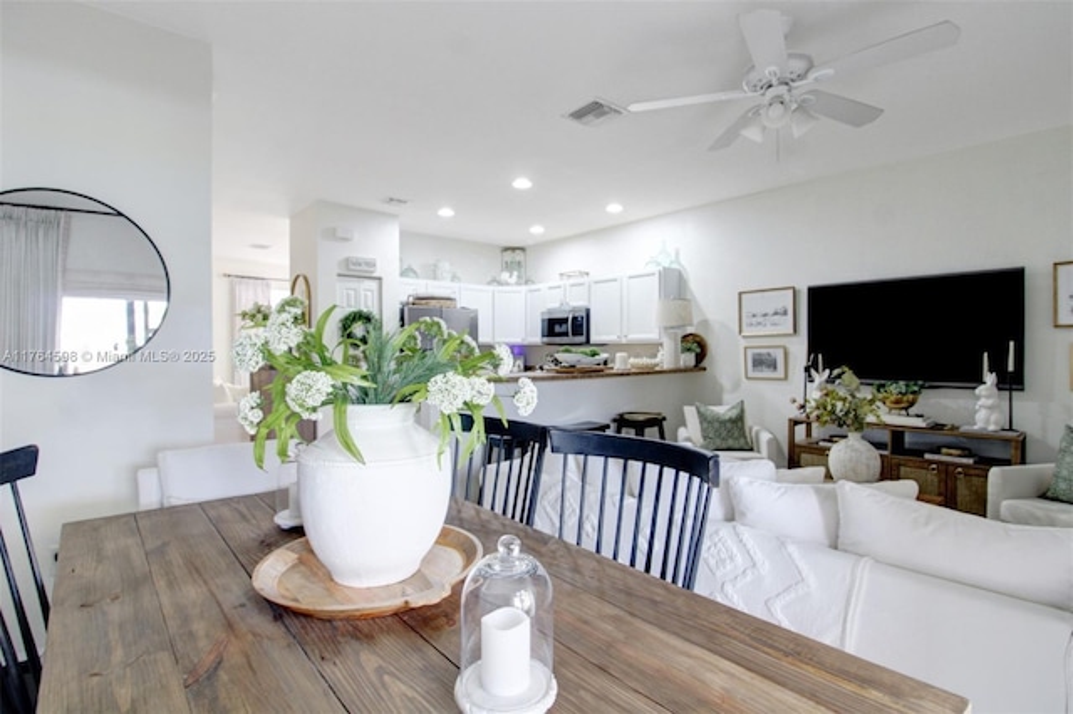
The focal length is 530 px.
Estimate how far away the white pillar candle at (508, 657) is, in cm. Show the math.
Opposite edges: (505, 606), (505, 697)
Physical span ≈ 12.2 cm
Span in pixels = 697 - 606 = 91 px
Distance from the camera = focal length × physical span / span in pixels = 530 × 12.2 / 91 = 71.1 cm
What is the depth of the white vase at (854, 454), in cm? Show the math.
Opposite edges: (827, 458), (881, 458)
Physical span ≈ 30.7 cm
Span in pixels = 881 - 827 = 54 px
Distance from the camera = focal length × physical span / span in pixels = 530 × 30.7 / 54 = 301.3 cm
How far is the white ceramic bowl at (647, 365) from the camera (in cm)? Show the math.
Opposite edges: (628, 364), (663, 364)
Physical span ≈ 37.2 cm
Span in pixels = 663 - 628 = 35 px
Distance from the camera = focal length × physical span / span in pixels = 530 × 37.2 / 35 = 563.3 cm
